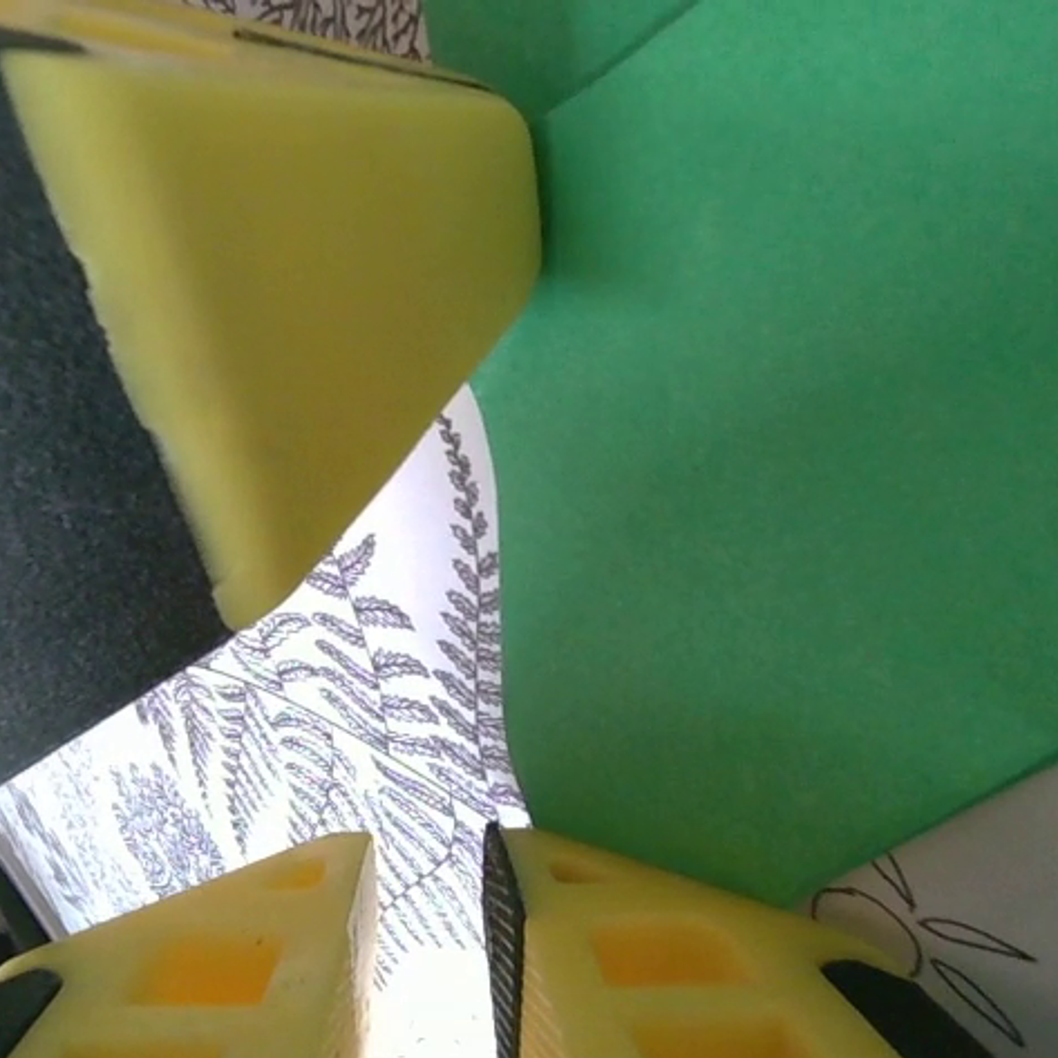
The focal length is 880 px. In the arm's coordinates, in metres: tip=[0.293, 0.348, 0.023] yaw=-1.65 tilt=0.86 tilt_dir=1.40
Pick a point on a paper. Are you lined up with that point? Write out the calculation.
Paper: pixel (799, 448)
Going straight down, the gripper lands at: (514, 818)
Offset right in the image: about 0.027 m
Offset up in the image: about 0.049 m
Image right, in the arm's axes = (cos(yaw), sin(yaw)) = (cos(-1.65), sin(-1.65)) = (-0.079, -0.997)
Image up, in the arm's axes = (-sin(yaw), cos(yaw)) = (0.997, -0.079)
Move = offset right * image right + offset up * image up = 0.027 * (-0.079, -0.997) + 0.049 * (0.997, -0.079) = (0.047, -0.031) m
New position = tip + move = (0.293, 0.348) + (0.047, -0.031) = (0.340, 0.317) m
Length of the move = sqrt(0.047^2 + (-0.031)^2) = 0.056 m
Lined up (within 0.02 m)? 0.056 >= 0.02, so no
